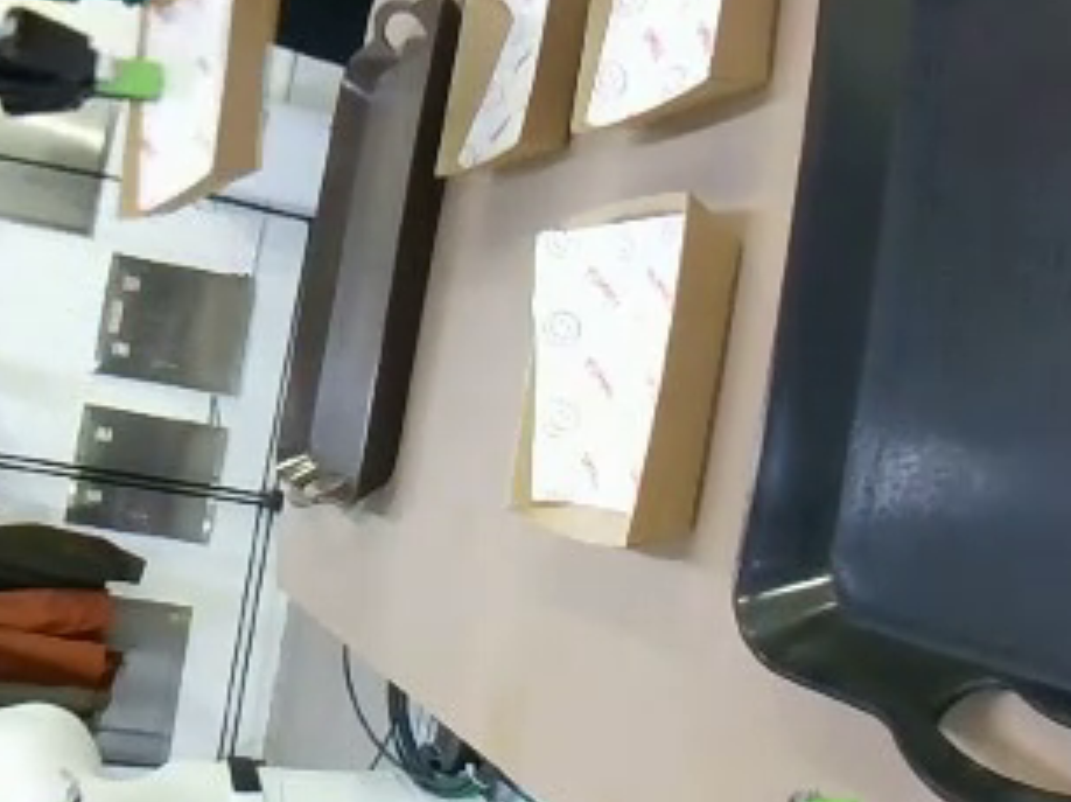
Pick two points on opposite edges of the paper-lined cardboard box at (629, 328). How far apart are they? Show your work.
Actual size ≈ 15.2 cm
Edges: (605, 545), (644, 201)
Apparent size = sqrt((644 - 605)^2 + (545 - 201)^2) = 346 px
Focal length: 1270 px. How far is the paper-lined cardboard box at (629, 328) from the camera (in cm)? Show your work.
Distance from the camera = focal length * actual size / apparent size = 1270 * 15.2 / 346 = 55.8 cm
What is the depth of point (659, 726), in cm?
50.6
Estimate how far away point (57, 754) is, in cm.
96.0
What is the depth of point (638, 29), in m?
0.581
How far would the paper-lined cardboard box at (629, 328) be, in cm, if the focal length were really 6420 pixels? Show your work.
Distance from the camera = focal length * actual size / apparent size = 6420 * 15.2 / 346 = 282.0 cm
